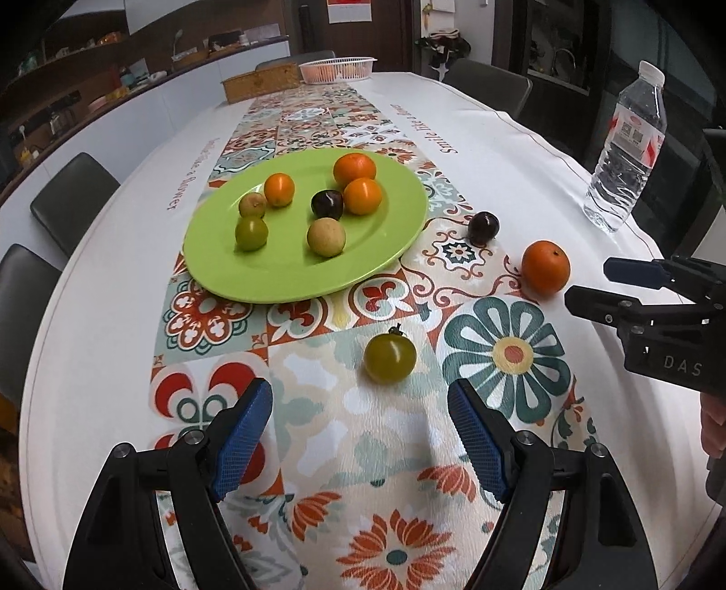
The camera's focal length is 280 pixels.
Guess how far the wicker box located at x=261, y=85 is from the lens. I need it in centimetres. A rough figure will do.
65 centimetres

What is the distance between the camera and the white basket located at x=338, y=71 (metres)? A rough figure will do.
0.65 metres

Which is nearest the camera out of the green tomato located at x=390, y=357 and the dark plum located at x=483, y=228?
The green tomato

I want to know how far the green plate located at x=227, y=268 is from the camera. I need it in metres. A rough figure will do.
0.19 metres

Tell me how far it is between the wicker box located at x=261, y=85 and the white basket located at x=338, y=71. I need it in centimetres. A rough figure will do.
25 centimetres

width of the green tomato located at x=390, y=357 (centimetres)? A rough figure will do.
3 centimetres

